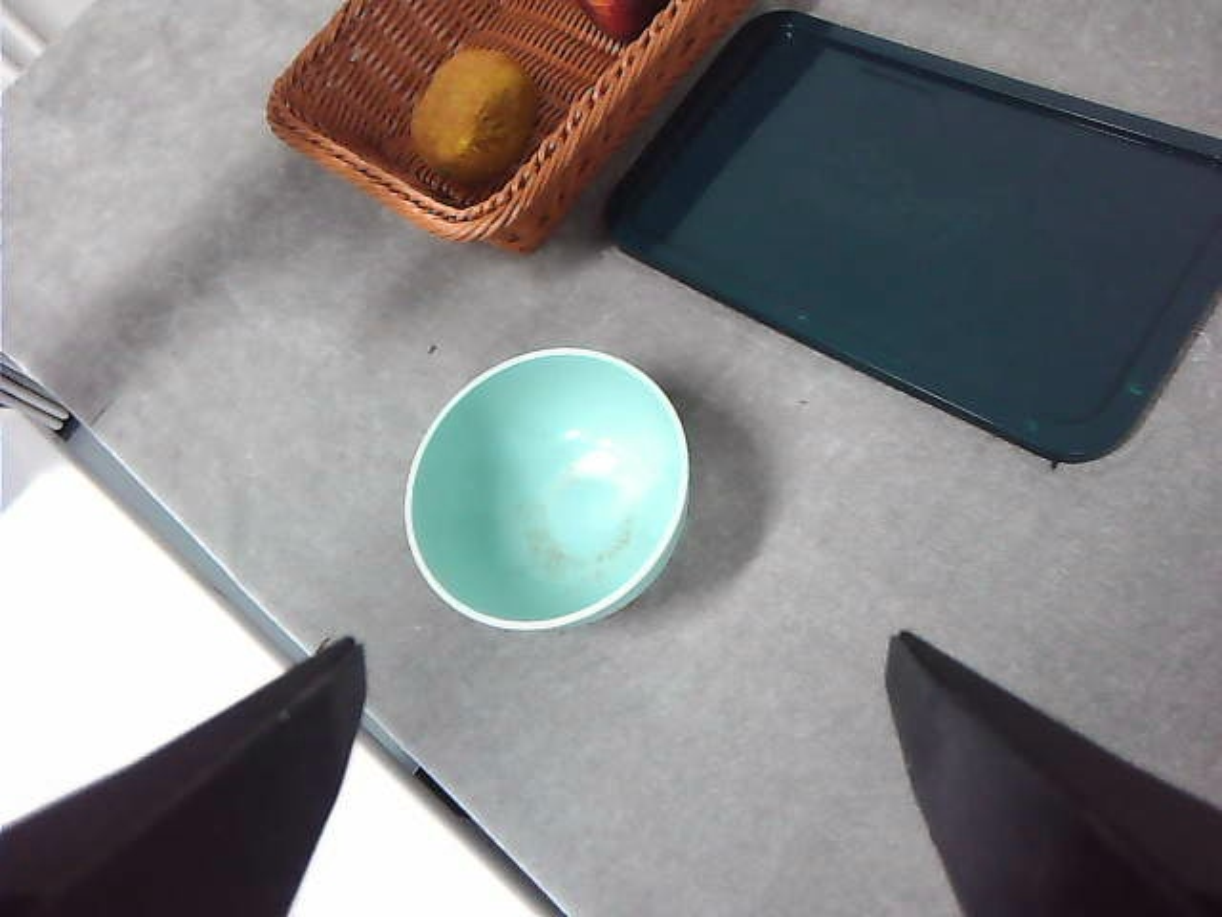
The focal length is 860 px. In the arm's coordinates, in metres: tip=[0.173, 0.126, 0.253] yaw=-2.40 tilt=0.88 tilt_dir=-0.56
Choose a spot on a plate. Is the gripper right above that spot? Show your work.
Plate: at (927, 218)
Where the gripper would land: (818, 808)
Gap right in the picture: about 0.075 m
Gap up in the picture: about 0.250 m
Picture right, in the arm's axes = (cos(yaw), sin(yaw)) = (cos(-2.40), sin(-2.40)) = (-0.737, -0.675)
Picture up, in the arm's axes = (-sin(yaw), cos(yaw)) = (0.675, -0.737)
Move = gap right * picture right + gap up * picture up = 0.075 * (-0.737, -0.675) + 0.250 * (0.675, -0.737) = (0.113, -0.235) m
Goal = tip + move = (0.173, 0.126) + (0.113, -0.235) = (0.286, -0.109) m
Length of the move = sqrt(0.113^2 + (-0.235)^2) = 0.261 m
Lined up (within 0.02 m)? 0.261 >= 0.02, so no
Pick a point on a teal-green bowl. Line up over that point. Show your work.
Teal-green bowl: at (548, 488)
Where the gripper would land: (818, 808)
Gap right in the picture: about -0.109 m
Gap up in the picture: about 0.138 m
Picture right, in the arm's axes = (cos(yaw), sin(yaw)) = (cos(-2.40), sin(-2.40)) = (-0.737, -0.675)
Picture up, in the arm's axes = (-sin(yaw), cos(yaw)) = (0.675, -0.737)
Move = gap right * picture right + gap up * picture up = -0.109 * (-0.737, -0.675) + 0.138 * (0.675, -0.737) = (0.173, -0.028) m
Goal = tip + move = (0.173, 0.126) + (0.173, -0.028) = (0.346, 0.098) m
Length of the move = sqrt(0.173^2 + (-0.028)^2) = 0.175 m
Lined up before the move (within 0.02 m)? 0.175 >= 0.02, so no
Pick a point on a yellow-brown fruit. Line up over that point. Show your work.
Yellow-brown fruit: at (476, 115)
Where the gripper would land: (818, 808)
Gap right in the picture: about -0.141 m
Gap up in the picture: about 0.339 m
Picture right, in the arm's axes = (cos(yaw), sin(yaw)) = (cos(-2.40), sin(-2.40)) = (-0.737, -0.675)
Picture up, in the arm's axes = (-sin(yaw), cos(yaw)) = (0.675, -0.737)
Move = gap right * picture right + gap up * picture up = -0.141 * (-0.737, -0.675) + 0.339 * (0.675, -0.737) = (0.333, -0.155) m
Goal = tip + move = (0.173, 0.126) + (0.333, -0.155) = (0.506, -0.029) m
Length of the move = sqrt(0.333^2 + (-0.155)^2) = 0.367 m
Lined up before the move (within 0.02 m)? 0.367 >= 0.02, so no
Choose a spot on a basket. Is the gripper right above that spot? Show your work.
Basket: at (516, 211)
Where the gripper would land: (818, 808)
Gap right in the picture: about -0.107 m
Gap up in the picture: about 0.252 m
Picture right, in the arm's axes = (cos(yaw), sin(yaw)) = (cos(-2.40), sin(-2.40)) = (-0.737, -0.675)
Picture up, in the arm's axes = (-sin(yaw), cos(yaw)) = (0.675, -0.737)
Move = gap right * picture right + gap up * picture up = -0.107 * (-0.737, -0.675) + 0.252 * (0.675, -0.737) = (0.249, -0.113) m
Goal = tip + move = (0.173, 0.126) + (0.249, -0.113) = (0.422, 0.013) m
Length of the move = sqrt(0.249^2 + (-0.113)^2) = 0.273 m
Lined up (within 0.02 m)? 0.273 >= 0.02, so no
